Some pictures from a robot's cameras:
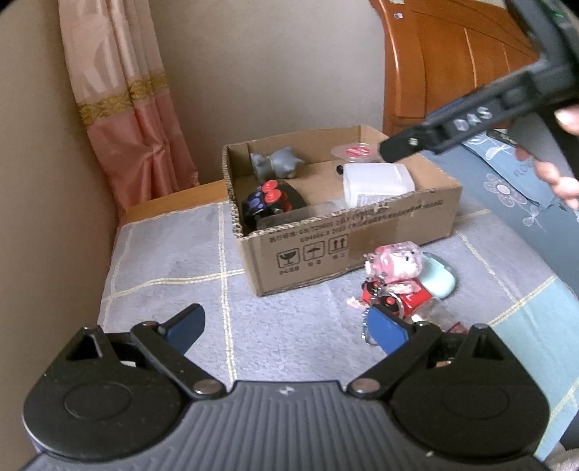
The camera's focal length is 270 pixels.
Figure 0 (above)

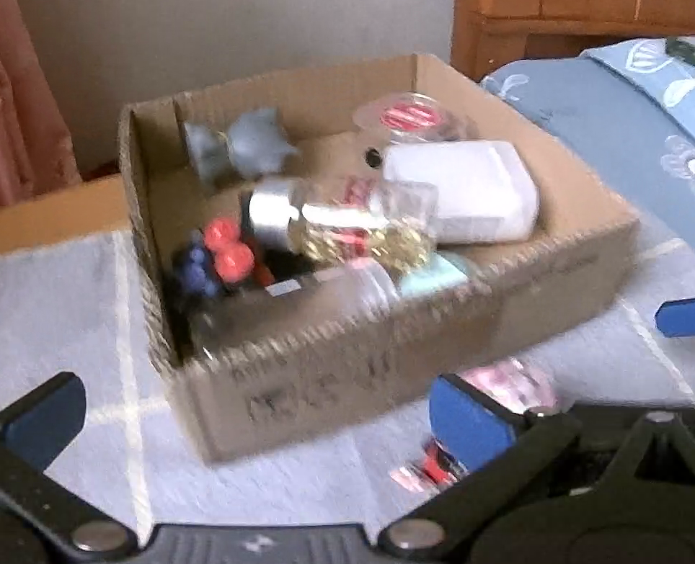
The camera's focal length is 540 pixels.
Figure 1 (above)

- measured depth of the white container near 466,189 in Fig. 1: 0.303 m
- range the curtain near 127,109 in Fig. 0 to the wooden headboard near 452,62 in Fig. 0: 1.013 m
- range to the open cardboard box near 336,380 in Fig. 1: 0.227 m
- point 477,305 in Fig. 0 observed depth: 0.226 m
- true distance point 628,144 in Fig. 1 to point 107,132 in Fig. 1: 0.859 m
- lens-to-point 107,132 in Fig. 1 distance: 0.879 m
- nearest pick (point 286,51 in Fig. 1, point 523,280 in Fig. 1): Point 523,280 in Fig. 1
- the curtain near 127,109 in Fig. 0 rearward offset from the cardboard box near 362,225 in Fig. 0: 0.233 m
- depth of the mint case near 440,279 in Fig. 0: 0.233 m
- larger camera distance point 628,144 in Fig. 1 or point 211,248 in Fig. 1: Point 628,144 in Fig. 1
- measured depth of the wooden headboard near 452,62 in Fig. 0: 0.647 m
